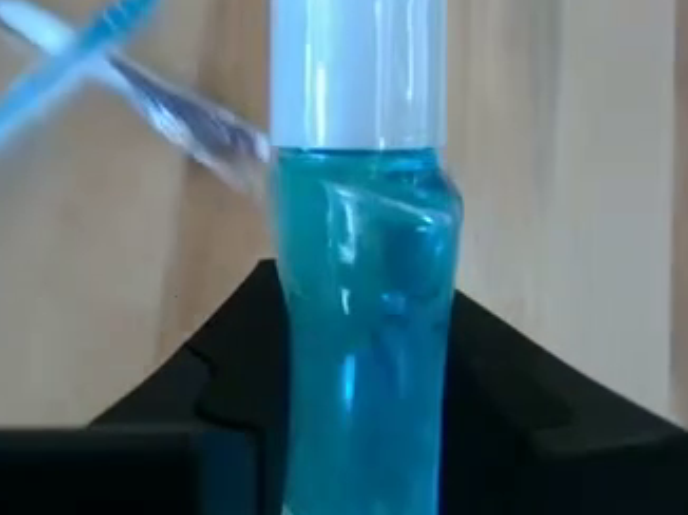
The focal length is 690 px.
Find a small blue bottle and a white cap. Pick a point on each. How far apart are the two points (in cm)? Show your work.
Small blue bottle: pixel (366, 201), depth ≈ 7.8 cm
White cap: pixel (355, 30), depth ≈ 8.1 cm
Offset across the image ≈ 2.0 cm
Depth offset = 8.1 − 7.8 = 0.3 cm
Distance = √(offset across the image² + depth offset²) = √(2.0² + 0.3²) = 2.0 cm
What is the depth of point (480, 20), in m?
0.26
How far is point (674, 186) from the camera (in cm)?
24.5
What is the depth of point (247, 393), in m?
0.06
